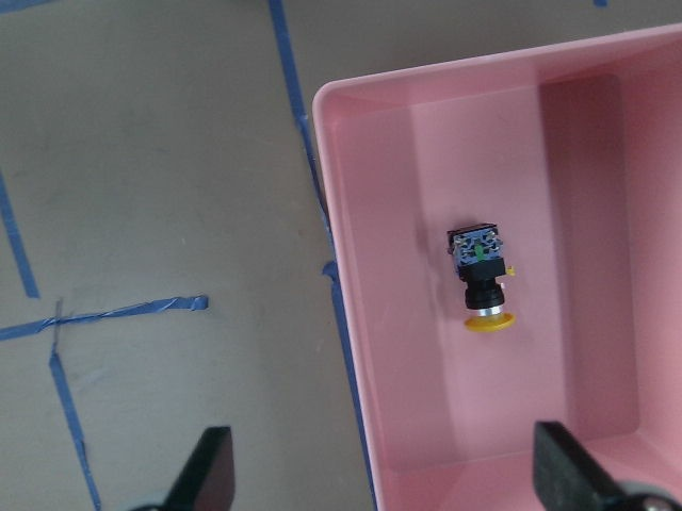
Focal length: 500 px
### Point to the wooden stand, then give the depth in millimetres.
This photo doesn't show any wooden stand.

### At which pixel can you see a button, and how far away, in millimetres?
x=483, y=280, 363 mm

